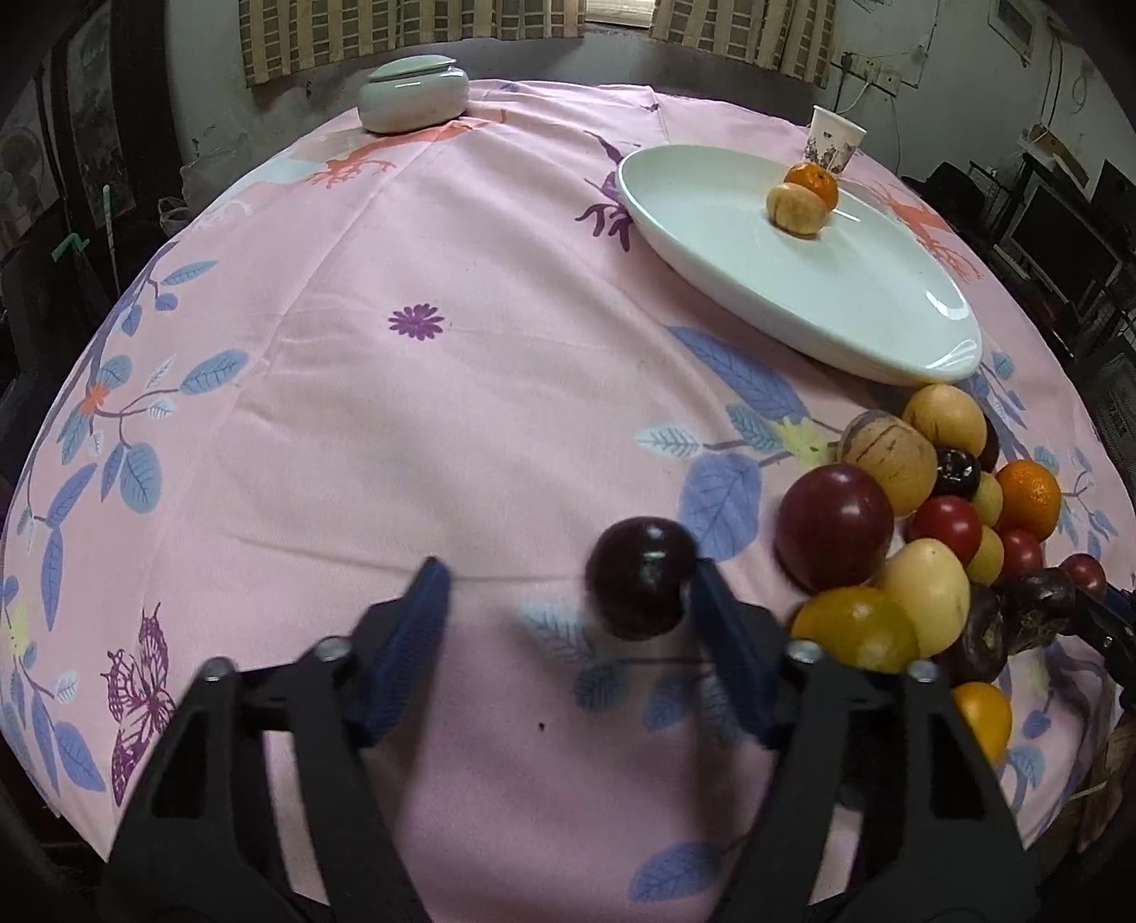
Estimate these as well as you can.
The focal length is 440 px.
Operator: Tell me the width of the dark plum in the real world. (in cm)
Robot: 2.7cm.
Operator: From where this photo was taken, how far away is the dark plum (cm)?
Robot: 10.4cm.
